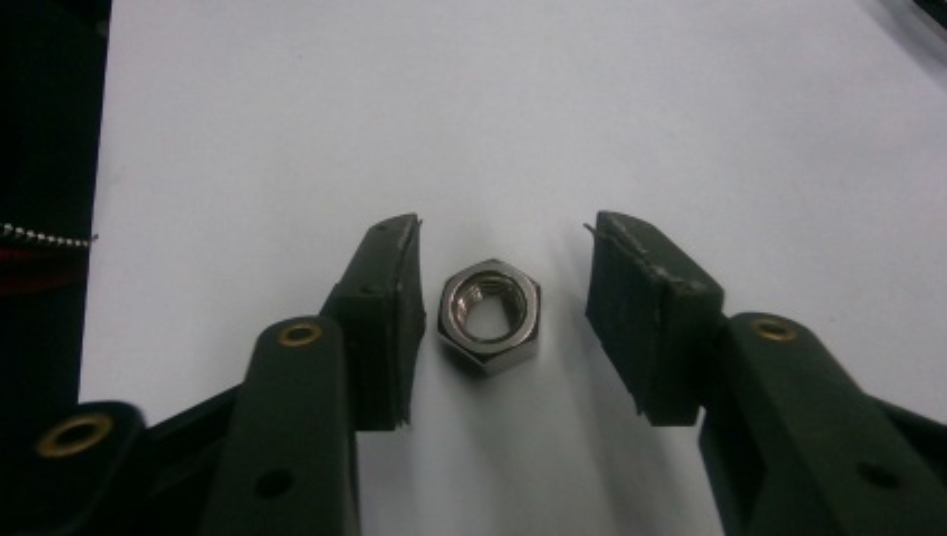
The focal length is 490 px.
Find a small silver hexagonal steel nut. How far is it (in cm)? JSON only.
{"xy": [492, 278], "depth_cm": 10.4}
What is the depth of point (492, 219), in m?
0.122
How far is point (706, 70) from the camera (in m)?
0.133
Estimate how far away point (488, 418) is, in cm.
10.2
